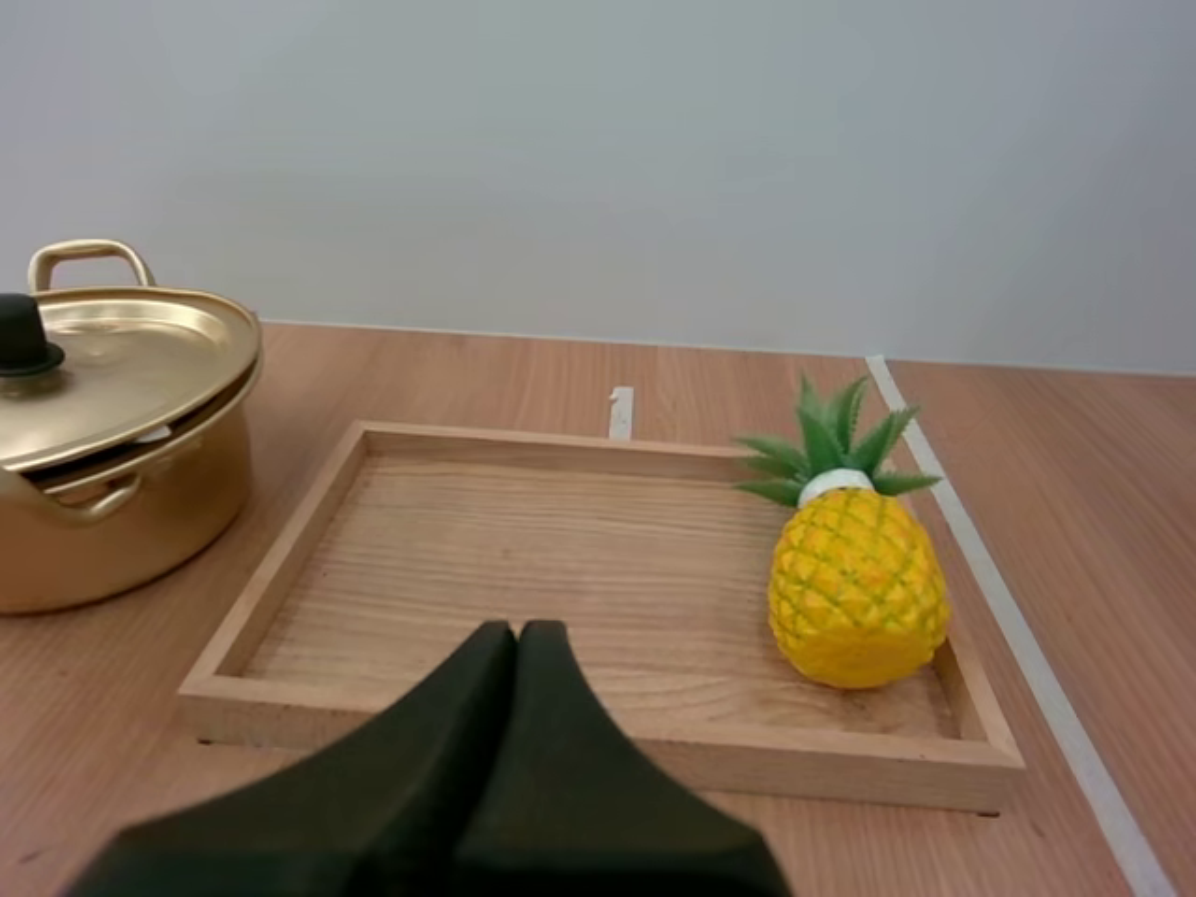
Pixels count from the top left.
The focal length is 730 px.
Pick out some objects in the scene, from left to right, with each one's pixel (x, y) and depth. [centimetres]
1. gold pot lid: [111, 369]; 28.8 cm
2. gold metal pot: [124, 438]; 24.7 cm
3. wooden tray: [408, 539]; 31.2 cm
4. yellow toy pineapple: [856, 595]; 22.3 cm

